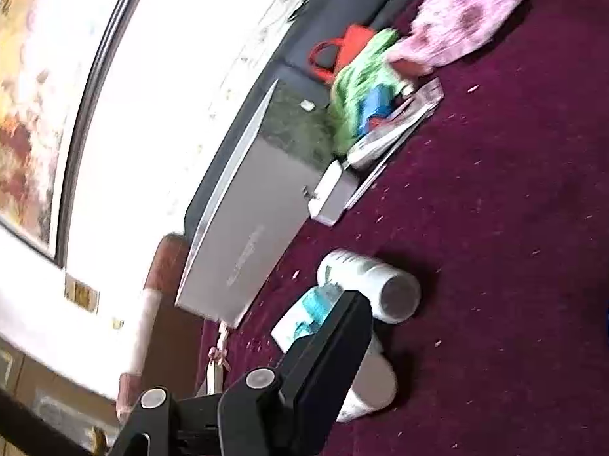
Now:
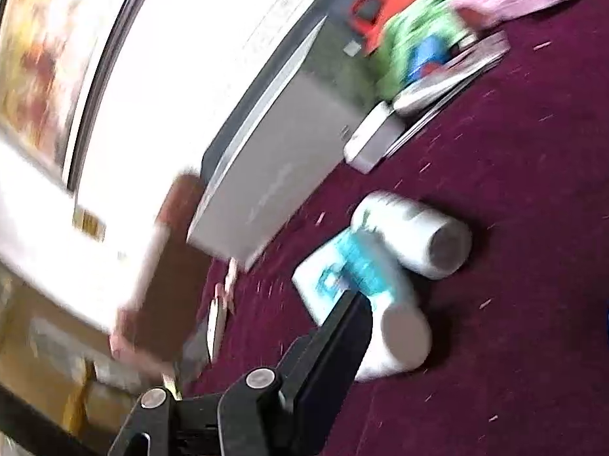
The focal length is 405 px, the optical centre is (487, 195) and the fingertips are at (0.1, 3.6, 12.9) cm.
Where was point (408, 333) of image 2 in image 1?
[375, 378]
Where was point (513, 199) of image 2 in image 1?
[450, 246]
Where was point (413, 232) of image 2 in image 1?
[367, 285]
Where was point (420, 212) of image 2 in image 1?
[372, 266]
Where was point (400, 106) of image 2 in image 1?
[353, 161]
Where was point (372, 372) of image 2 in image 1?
[349, 414]
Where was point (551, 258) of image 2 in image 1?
[489, 299]
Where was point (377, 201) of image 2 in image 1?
[335, 259]
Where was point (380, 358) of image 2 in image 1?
[353, 402]
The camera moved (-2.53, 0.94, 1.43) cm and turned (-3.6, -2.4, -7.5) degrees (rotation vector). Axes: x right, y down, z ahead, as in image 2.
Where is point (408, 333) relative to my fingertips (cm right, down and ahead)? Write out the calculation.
Same point in image 1: (375, 378)
Lens distortion: too large to triangulate
Depth by eye ≈ 18.8 cm
Right of the camera ≈ -3.9 cm
Down from the camera ≈ 6.8 cm
From the fingertips = (right, down, depth) - fingertips = (-3.9, 6.8, 18.8) - (0.1, 3.6, 12.9) = (-4.0, 3.2, 5.9) cm
Would closing now pinch that exact spot? no
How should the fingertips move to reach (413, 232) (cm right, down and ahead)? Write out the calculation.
Same point in image 1: (367, 285)
Lens distortion: too large to triangulate
Depth by eye ≈ 20.7 cm
Right of the camera = (x - centre x) × depth / focal length = (413 - 487) × 20.7 / 405 = -3.8 cm
Down from the camera = (y - centre y) × depth / focal length = (232 - 195) × 20.7 / 405 = 1.9 cm
From the fingertips = (right, down, depth) - fingertips = (-3.8, 1.9, 20.7) - (0.1, 3.6, 12.9) = (-3.9, -1.7, 7.8) cm
Would closing now pinch that exact spot? no
